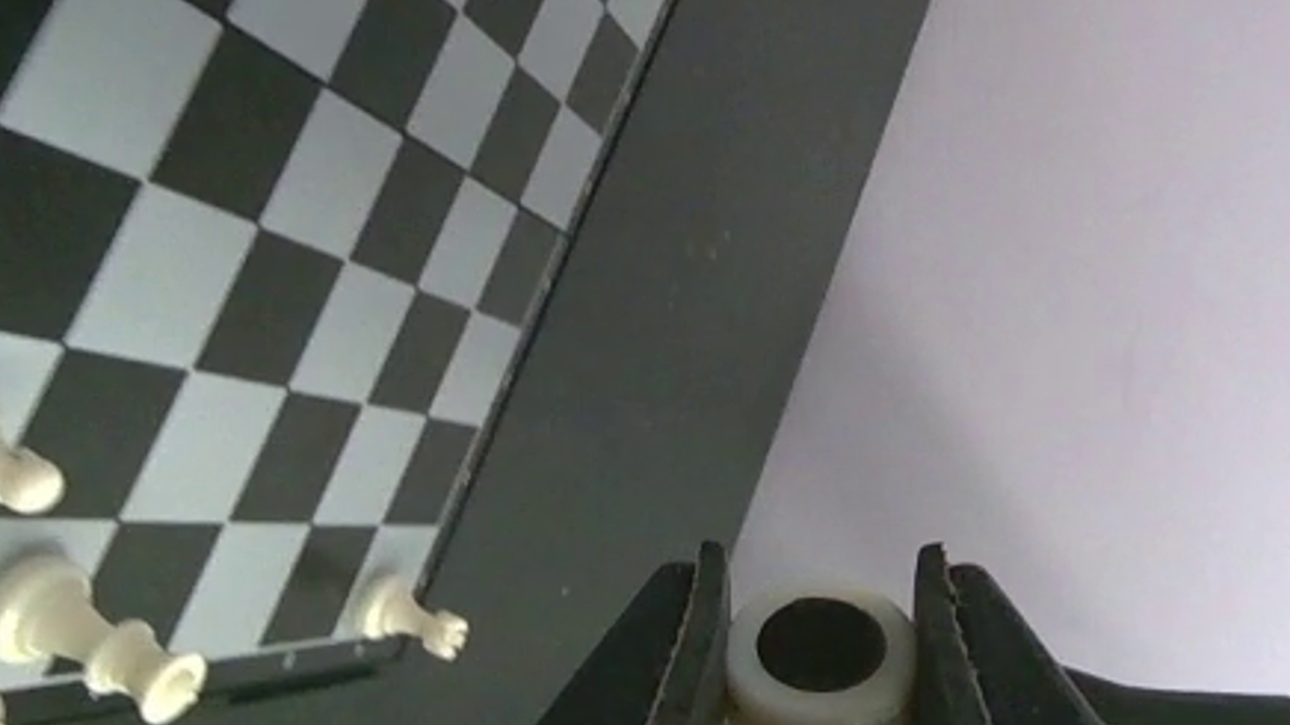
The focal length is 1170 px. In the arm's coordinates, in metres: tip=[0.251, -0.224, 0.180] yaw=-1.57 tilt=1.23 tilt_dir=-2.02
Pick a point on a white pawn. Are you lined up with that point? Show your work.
White pawn: pixel (31, 614)
Going straight down, the gripper lands at: (822, 617)
Offset right in the image ≈ -0.016 m
Offset up in the image ≈ -0.105 m
Image right, in the arm's axes = (cos(yaw), sin(yaw)) = (cos(-1.57), sin(-1.57)) = (0.001, -1.000)
Image up, in the arm's axes = (-sin(yaw), cos(yaw)) = (1.000, 0.001)
Move = offset right × image right + offset up × image up = -0.016 × (0.001, -1.000) + (-0.105) × (1.000, 0.001) = (-0.105, 0.016) m
Target = tip + move = (0.251, -0.224) + (-0.105, 0.016) = (0.146, -0.208) m
Length of the move = √((-0.105)² + 0.016²) = 0.106 m
Lined up (within 0.02 m)? 0.106 ≥ 0.02, so no
